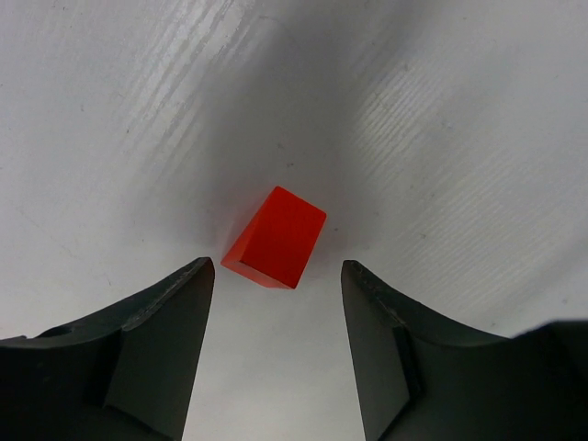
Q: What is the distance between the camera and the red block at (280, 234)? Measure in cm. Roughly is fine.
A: About 13 cm.
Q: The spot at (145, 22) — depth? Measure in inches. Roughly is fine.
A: About 4 in.
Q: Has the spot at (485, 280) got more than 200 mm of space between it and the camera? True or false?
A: False.
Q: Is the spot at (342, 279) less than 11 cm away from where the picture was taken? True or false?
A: False.
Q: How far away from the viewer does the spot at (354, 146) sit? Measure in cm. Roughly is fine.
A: About 13 cm.
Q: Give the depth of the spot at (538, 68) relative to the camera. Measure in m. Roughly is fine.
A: About 0.12 m.
